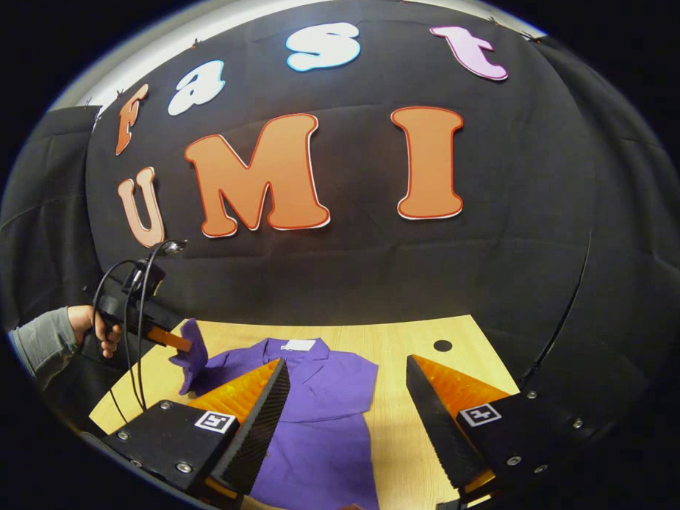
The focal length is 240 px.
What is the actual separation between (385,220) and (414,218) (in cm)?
6.9

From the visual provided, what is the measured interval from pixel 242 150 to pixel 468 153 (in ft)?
1.67

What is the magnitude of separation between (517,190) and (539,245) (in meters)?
0.21

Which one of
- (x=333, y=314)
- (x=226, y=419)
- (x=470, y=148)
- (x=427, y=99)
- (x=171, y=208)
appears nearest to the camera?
(x=226, y=419)

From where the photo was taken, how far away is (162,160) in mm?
475

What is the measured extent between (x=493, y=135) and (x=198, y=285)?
38.47 inches

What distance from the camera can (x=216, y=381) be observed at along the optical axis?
470 millimetres

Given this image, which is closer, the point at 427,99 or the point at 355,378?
the point at 427,99

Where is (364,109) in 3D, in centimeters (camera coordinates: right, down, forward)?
(5.1, -34.6, 40.4)

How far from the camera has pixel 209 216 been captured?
54.0 cm

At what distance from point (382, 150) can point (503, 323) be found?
742mm

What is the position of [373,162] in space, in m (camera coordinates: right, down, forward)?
(0.071, -0.223, 0.461)

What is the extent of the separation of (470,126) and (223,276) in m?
0.80

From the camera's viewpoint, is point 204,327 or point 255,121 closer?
point 255,121

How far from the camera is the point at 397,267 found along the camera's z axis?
1.983 feet

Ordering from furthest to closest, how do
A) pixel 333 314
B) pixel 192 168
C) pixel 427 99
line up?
pixel 333 314, pixel 192 168, pixel 427 99

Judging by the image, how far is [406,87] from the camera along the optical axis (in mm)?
369

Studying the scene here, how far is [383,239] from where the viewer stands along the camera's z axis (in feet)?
1.84

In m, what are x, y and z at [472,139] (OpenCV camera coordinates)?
(0.294, -0.296, 0.408)

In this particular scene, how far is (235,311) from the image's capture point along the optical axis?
74.6 centimetres

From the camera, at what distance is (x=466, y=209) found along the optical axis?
0.50 metres

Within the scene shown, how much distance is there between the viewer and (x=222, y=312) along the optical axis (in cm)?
75.3
